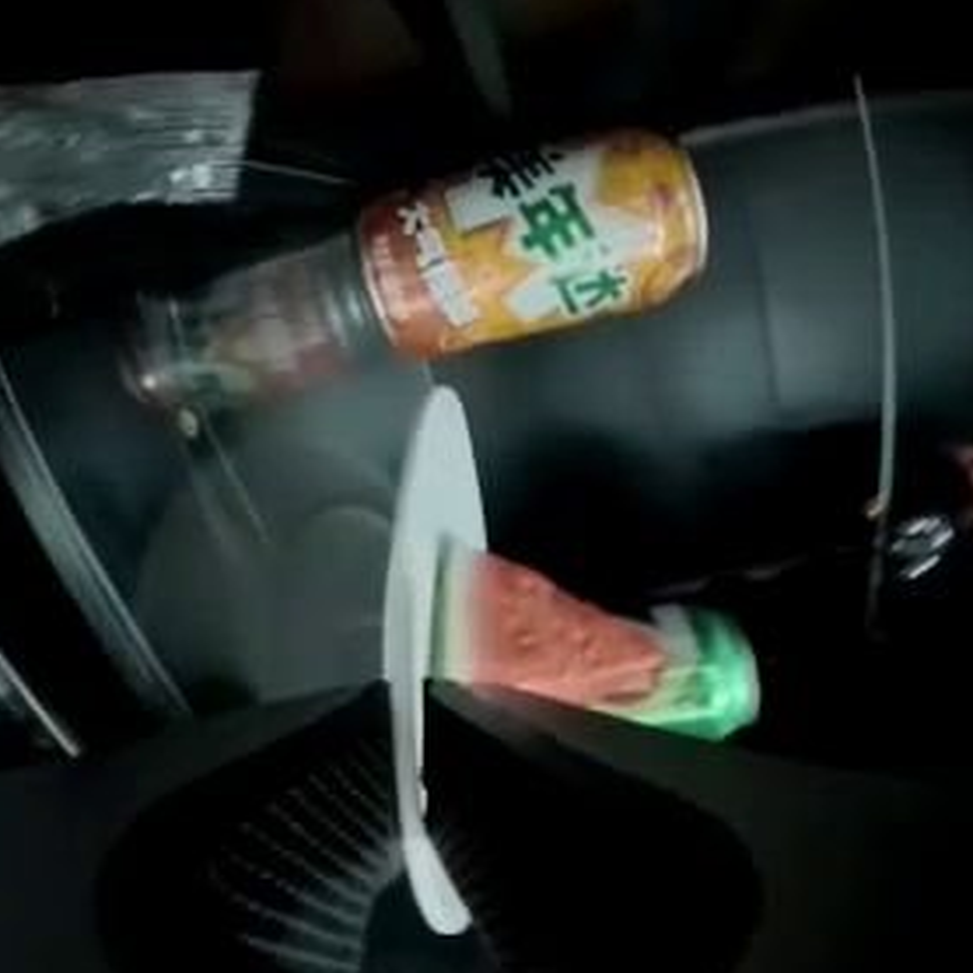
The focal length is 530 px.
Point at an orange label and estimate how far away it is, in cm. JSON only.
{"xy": [582, 229], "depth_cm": 15.6}
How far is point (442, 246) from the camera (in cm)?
16.7
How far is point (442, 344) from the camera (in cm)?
19.0
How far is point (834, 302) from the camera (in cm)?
24.2
